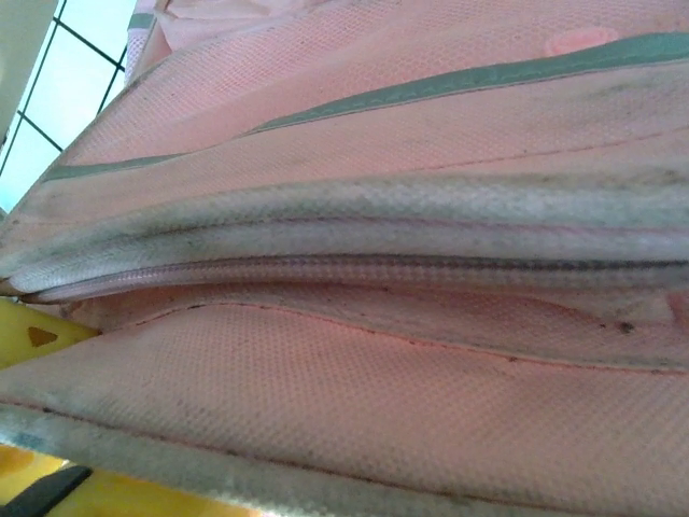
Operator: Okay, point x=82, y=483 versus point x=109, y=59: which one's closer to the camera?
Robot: point x=82, y=483
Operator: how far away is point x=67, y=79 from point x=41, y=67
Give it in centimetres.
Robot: approx. 4.2 centimeters
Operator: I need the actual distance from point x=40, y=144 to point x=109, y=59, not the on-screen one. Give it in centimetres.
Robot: approx. 11.9 centimeters
